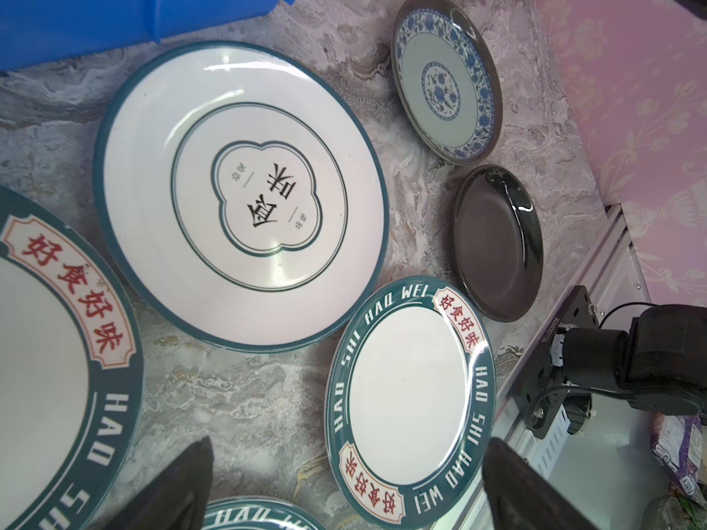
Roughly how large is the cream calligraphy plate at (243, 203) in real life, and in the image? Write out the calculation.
Real size ≈ 17.6 cm
Edges: (153, 306), (328, 86)
Apparent size = √((328 − 153)² + (306 − 86)²) = 281 px
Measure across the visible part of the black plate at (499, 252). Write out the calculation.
Real size ≈ 14.7 cm
Edges: (498, 166), (498, 320)
Apparent size = 320 − 166 = 154 px
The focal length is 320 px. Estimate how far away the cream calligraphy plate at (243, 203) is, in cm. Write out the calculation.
Depth = focal length × real size / apparent size = 320 × 17.6 / 281 = 20.0 cm
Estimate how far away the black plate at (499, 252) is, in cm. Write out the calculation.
Depth = focal length × real size / apparent size = 320 × 14.7 / 154 = 30.5 cm
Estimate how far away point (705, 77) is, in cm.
40.6
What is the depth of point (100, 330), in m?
0.154
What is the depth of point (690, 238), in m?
0.497
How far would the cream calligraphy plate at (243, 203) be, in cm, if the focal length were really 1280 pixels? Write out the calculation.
Depth = focal length × real size / apparent size = 1280 × 17.6 / 281 = 80.2 cm
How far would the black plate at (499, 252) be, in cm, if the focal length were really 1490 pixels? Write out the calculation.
Depth = focal length × real size / apparent size = 1490 × 14.7 / 154 = 142.2 cm
